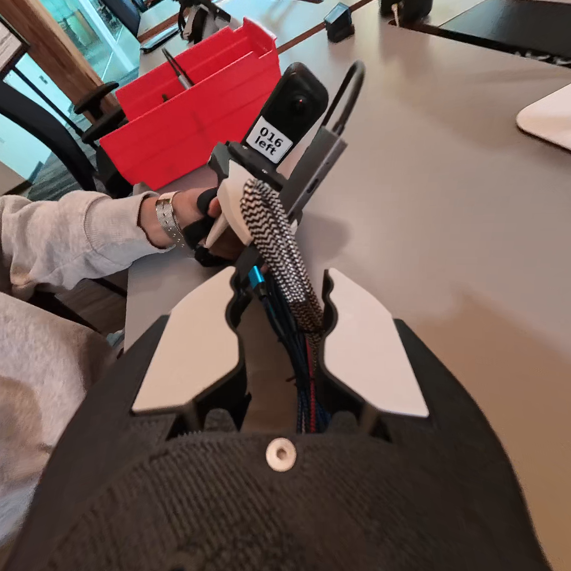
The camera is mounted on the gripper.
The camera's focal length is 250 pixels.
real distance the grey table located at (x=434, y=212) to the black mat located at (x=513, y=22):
37.0 centimeters
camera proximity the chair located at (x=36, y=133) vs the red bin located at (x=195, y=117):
the red bin
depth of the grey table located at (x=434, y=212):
23.9 centimeters
